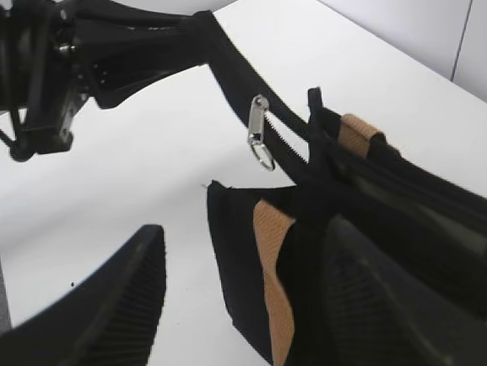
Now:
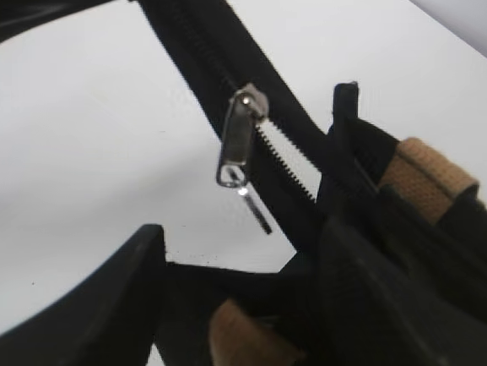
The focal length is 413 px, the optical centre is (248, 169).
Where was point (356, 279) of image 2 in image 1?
on the gripper
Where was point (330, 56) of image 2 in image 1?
[316, 84]
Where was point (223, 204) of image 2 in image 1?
hidden
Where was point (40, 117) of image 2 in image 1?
[104, 150]
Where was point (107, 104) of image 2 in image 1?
[153, 135]
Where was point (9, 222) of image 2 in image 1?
[91, 223]
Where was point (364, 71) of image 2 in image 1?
[342, 92]
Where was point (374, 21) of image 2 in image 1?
[347, 56]
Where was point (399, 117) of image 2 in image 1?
[370, 122]
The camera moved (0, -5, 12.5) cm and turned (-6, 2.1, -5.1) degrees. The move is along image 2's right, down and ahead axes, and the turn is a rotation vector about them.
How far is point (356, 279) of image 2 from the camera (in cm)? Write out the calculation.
Match in image 1: it moves with the camera, so can't triangulate
Depth by eye ≈ 9.2 cm
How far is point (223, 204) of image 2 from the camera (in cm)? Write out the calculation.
Match in image 1: hidden, so can't triangulate
Depth by eye ≈ 33.9 cm
